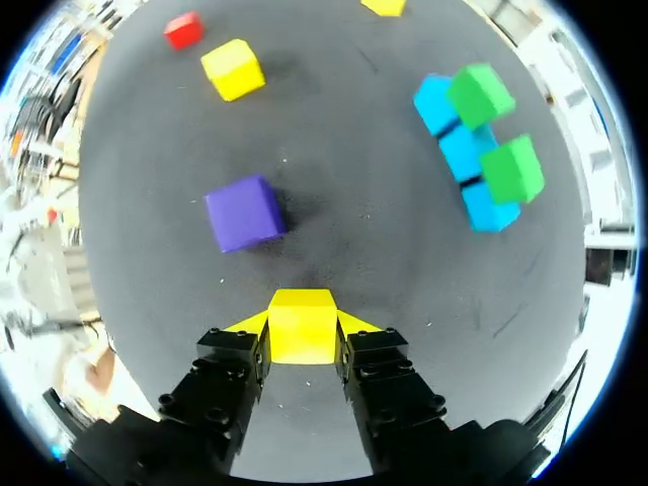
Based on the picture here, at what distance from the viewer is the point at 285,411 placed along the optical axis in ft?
0.414

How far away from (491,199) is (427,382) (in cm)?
14.2

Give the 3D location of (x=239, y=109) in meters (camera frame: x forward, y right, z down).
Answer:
(0.125, -0.049, -0.088)

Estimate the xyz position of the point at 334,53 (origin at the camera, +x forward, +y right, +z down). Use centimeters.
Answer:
(12.1, 1.9, -14.3)

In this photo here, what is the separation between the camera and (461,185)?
0.119 meters

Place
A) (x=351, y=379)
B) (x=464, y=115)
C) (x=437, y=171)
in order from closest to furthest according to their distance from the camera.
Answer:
(x=351, y=379), (x=464, y=115), (x=437, y=171)

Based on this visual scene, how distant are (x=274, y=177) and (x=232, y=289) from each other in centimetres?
7.4

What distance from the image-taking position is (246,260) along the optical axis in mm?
126

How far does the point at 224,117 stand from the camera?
0.410 ft

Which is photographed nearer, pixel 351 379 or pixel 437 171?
pixel 351 379

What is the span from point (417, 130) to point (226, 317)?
0.180m

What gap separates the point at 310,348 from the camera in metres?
0.084

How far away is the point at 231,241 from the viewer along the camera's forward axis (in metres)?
0.095

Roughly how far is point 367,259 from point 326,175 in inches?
2.17

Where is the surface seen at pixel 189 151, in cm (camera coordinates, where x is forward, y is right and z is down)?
(12.6, -8.6, -6.0)

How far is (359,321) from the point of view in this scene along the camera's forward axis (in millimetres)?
87

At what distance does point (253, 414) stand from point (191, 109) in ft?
0.825

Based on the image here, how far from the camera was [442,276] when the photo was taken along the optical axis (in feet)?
0.397

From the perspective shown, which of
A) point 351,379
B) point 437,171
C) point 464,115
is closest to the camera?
point 351,379

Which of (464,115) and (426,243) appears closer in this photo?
(464,115)

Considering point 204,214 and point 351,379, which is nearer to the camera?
point 351,379

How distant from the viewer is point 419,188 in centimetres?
12.1

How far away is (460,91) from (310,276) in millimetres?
142
